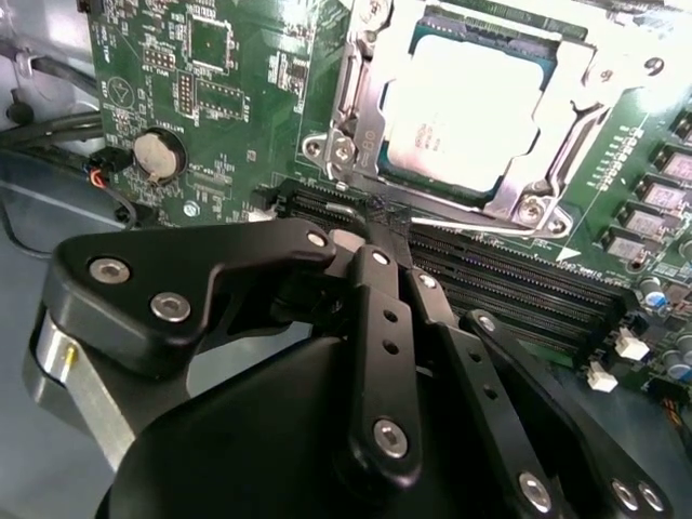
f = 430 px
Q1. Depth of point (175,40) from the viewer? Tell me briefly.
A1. Roughly 15.6 cm from the viewpoint.

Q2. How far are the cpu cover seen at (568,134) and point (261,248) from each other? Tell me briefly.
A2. Estimated: 10.1 cm.

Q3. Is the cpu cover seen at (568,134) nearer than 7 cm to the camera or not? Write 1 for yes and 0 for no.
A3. 0

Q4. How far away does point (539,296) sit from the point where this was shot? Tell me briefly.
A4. 16.9 cm or so.

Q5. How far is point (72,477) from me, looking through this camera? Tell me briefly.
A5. Approximately 11.9 cm.

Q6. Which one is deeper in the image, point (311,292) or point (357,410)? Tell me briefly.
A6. I'd go with point (311,292).

